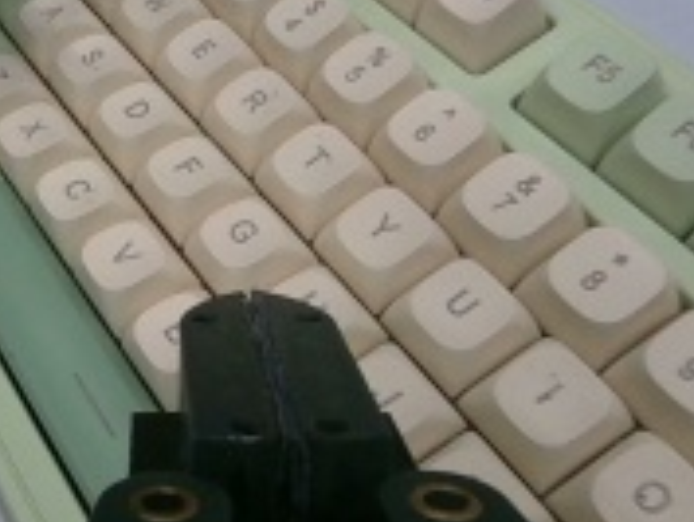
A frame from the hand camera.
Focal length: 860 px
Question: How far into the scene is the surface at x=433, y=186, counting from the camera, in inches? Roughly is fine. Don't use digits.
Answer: Six inches.

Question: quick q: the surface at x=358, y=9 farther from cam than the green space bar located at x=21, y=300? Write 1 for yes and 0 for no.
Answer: 1

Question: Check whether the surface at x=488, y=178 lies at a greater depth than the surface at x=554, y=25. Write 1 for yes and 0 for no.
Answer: 0

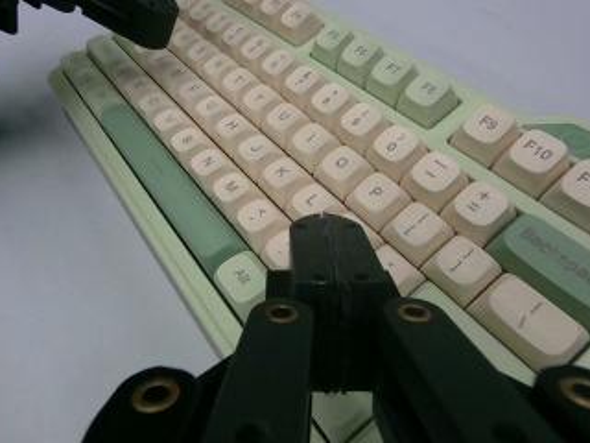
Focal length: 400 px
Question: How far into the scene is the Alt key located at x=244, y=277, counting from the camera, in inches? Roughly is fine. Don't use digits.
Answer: Five inches.

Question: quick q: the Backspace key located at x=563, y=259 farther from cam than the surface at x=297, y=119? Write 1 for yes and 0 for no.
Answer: 0

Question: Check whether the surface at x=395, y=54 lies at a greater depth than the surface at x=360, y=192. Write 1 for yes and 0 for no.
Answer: 1

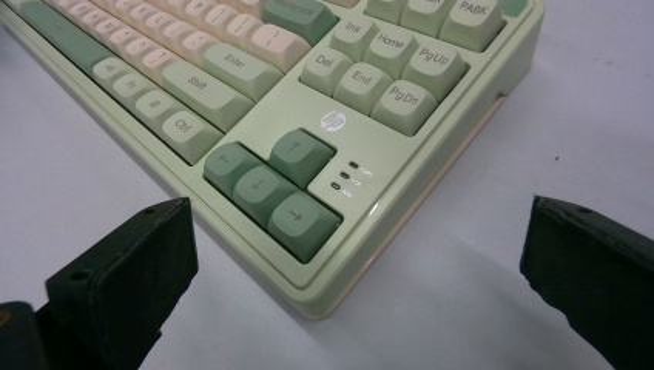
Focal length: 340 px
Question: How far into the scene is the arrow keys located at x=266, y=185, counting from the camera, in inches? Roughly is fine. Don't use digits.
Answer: Four inches.

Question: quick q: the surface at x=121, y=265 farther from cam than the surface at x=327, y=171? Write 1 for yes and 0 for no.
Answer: 0

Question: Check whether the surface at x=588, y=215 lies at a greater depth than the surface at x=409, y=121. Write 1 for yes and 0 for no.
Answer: 0

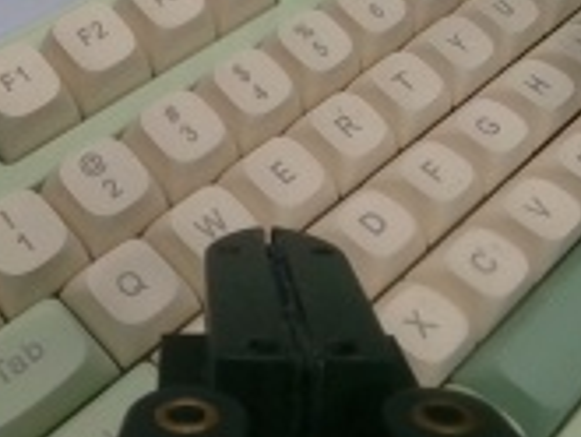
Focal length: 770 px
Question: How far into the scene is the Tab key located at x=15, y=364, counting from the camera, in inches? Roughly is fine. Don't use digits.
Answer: Five inches.

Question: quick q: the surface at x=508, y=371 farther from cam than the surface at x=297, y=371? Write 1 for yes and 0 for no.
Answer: 1

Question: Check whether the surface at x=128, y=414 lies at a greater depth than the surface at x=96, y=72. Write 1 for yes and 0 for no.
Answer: 0

